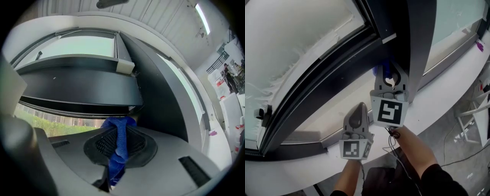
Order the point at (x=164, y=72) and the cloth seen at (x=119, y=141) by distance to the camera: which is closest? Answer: the point at (x=164, y=72)
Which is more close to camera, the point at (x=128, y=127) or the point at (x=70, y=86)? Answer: the point at (x=70, y=86)
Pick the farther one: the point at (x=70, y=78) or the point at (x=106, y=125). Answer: the point at (x=106, y=125)
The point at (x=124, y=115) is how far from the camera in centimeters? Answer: 14.0 cm
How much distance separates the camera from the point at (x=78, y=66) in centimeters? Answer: 9.0 cm
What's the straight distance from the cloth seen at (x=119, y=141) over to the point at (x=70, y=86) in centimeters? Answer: 13.1 cm
